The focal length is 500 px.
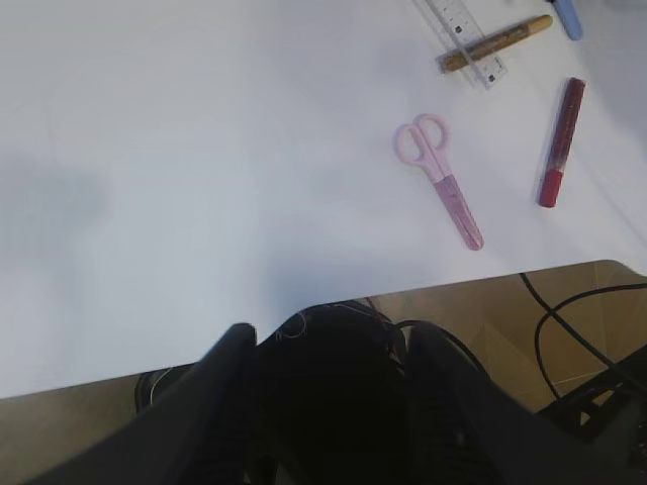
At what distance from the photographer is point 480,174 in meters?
0.436

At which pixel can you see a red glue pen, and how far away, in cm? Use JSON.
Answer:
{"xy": [561, 140], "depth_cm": 46.3}

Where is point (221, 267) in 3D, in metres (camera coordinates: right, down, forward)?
(-0.072, 0.029, 0.352)

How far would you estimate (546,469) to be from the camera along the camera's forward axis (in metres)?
0.064

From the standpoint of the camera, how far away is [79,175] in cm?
32.4

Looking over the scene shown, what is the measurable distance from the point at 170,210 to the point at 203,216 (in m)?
0.023

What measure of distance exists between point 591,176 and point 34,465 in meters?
1.074

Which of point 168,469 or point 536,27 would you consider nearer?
point 168,469

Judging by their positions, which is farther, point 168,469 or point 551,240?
point 551,240

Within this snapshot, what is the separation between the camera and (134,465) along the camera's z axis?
6.5cm

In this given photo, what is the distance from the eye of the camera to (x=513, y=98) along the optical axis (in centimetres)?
45.3

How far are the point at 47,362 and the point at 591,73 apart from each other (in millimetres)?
523

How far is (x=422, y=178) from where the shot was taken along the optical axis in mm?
415

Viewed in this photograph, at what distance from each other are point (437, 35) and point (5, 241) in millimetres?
359

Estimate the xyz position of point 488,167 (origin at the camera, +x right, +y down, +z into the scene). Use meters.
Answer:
(0.145, -0.052, 0.439)

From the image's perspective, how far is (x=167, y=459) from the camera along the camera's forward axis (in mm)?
66

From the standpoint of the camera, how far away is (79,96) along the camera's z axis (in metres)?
0.326

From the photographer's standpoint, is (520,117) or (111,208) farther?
(520,117)
